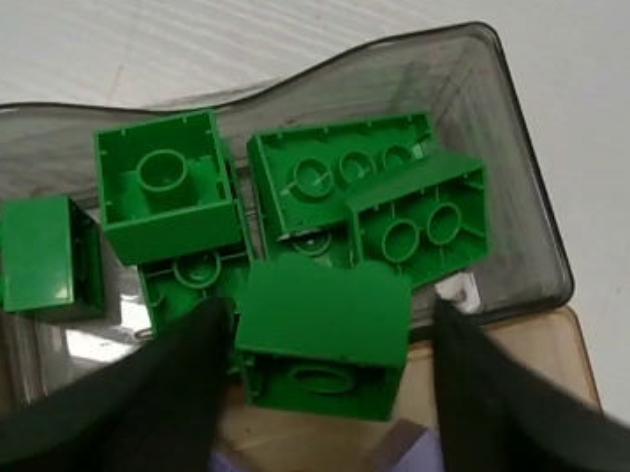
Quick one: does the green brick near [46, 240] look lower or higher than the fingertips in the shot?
Higher
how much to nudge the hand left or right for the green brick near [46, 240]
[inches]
Left: 3 inches
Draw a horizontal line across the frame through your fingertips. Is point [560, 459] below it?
Yes
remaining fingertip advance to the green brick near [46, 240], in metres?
~0.04 metres
